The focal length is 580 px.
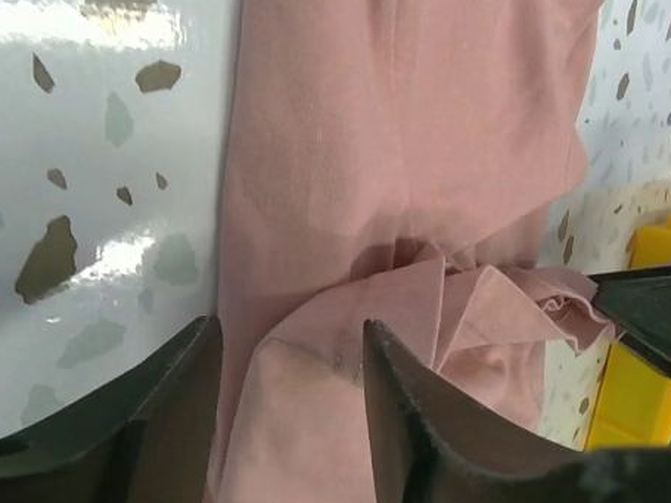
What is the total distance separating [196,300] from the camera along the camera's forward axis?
0.19m

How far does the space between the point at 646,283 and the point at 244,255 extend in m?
0.19

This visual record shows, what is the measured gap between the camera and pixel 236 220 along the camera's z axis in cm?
18.5

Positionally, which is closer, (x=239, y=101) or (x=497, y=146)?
(x=239, y=101)

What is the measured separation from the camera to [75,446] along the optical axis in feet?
0.23

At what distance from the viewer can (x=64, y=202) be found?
5.97 inches

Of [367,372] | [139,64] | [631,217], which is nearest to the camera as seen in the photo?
[367,372]

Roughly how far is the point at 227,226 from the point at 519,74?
0.508 feet

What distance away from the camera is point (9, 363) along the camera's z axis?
154mm

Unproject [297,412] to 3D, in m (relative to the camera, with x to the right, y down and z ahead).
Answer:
(-0.012, 0.051, 0.186)

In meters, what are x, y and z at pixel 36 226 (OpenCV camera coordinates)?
(-0.079, -0.007, 0.148)

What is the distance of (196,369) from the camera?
113 millimetres

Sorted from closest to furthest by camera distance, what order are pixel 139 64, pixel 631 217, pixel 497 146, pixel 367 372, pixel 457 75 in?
pixel 367 372 → pixel 139 64 → pixel 457 75 → pixel 497 146 → pixel 631 217

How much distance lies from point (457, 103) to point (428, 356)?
11.3 centimetres

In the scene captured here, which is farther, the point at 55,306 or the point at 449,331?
the point at 449,331

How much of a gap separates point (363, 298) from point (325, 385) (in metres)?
0.03

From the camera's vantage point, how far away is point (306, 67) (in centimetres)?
17.7

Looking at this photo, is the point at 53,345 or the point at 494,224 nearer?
the point at 53,345

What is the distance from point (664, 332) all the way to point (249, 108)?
8.52 inches

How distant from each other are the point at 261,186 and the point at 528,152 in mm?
143

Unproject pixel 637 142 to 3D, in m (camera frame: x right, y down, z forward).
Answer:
(0.221, -0.080, 0.421)

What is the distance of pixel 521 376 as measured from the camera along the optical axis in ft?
1.01

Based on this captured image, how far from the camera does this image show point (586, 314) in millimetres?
279
